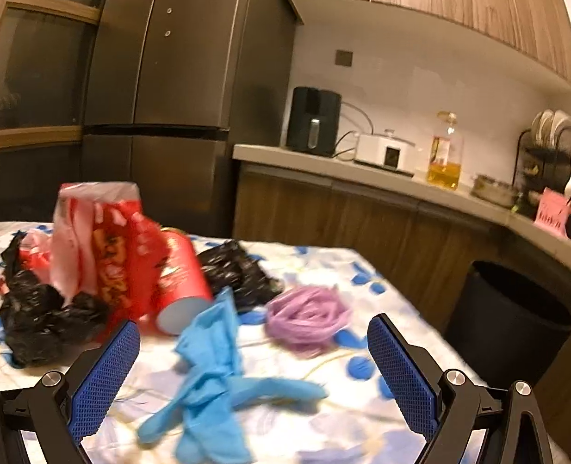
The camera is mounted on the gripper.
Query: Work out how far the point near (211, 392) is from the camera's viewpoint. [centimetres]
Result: 14.9 centimeters.
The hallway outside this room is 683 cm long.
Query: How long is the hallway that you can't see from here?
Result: The hallway is 683 cm long.
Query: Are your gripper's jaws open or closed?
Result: Open, holding nothing
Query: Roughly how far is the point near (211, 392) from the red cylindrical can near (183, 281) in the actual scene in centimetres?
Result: 9.9 centimeters.
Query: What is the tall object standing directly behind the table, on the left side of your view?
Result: It is a dark refrigerator.
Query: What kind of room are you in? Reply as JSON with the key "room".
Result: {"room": "kitchen"}
